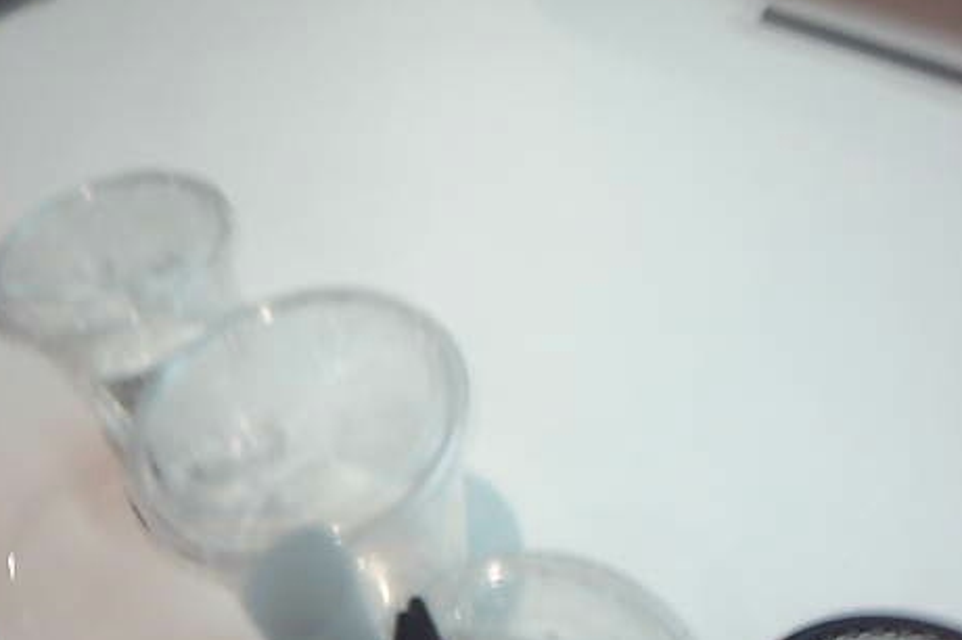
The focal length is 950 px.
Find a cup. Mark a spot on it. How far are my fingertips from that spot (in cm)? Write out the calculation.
Where the fingertips would meet: pixel (364, 635), depth ~ 9.6 cm
Cup: pixel (109, 279), depth ~ 35.1 cm
Forward = object depth - fingertip depth = 35.1 - 9.6 = 25.5 cm
Right of the fingertips ~ -11.8 cm
Down from the fingertips ~ -3.2 cm
Distance = sqrt(forward**2 + right**2 + down**2) = sqrt(25.5**2 + (-11.8)**2 + (-3.2)**2) = 28.3 cm
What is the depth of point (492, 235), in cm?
52.4
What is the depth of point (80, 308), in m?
0.342
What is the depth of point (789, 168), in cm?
52.6
